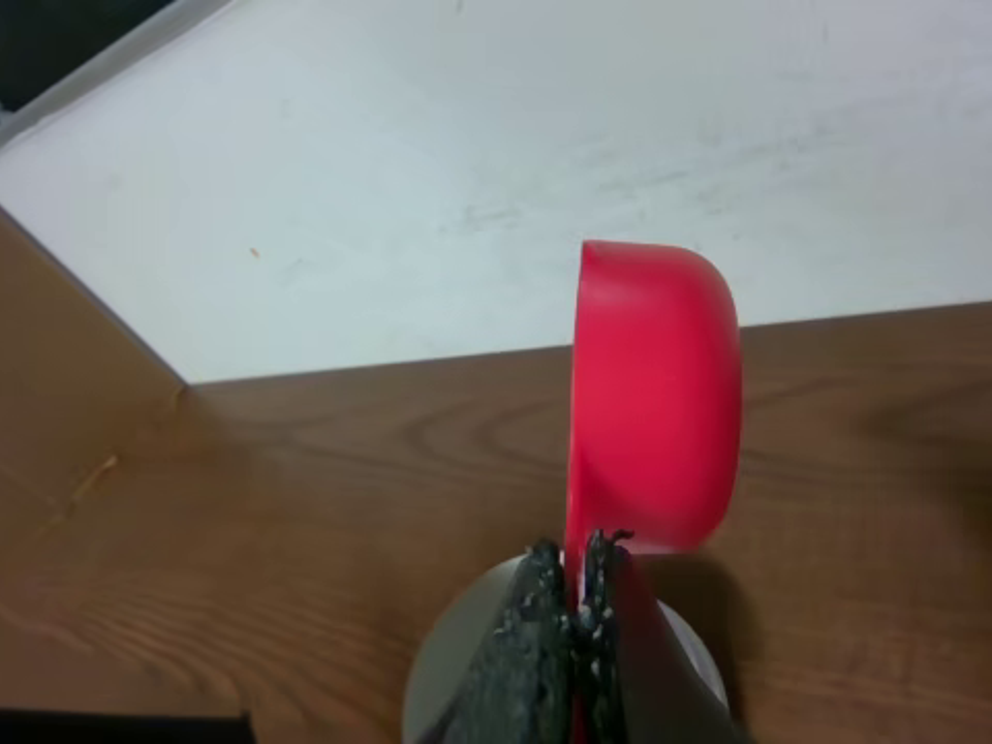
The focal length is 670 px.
Tell me if the red measuring scoop at pixel [656, 368] would slide into a 0.016 m opening without touching the sides.
a. No
b. Yes
=> a. No
How long is the red measuring scoop at pixel [656, 368] from one end to the other?
a. 0.051 m
b. 0.152 m
c. 0.088 m
=> a. 0.051 m
